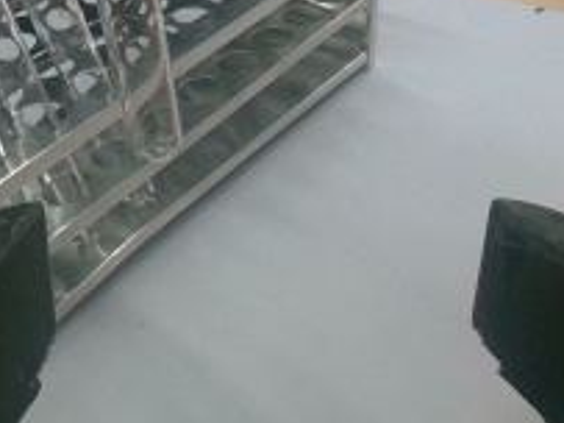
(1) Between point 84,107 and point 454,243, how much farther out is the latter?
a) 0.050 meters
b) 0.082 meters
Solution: a
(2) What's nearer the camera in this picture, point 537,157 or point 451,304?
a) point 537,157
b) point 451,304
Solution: b
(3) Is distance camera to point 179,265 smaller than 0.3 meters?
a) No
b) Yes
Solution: b
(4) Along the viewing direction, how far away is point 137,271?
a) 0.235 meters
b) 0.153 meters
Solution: a
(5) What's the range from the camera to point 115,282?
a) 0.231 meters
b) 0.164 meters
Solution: a
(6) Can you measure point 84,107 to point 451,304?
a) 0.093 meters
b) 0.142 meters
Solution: b
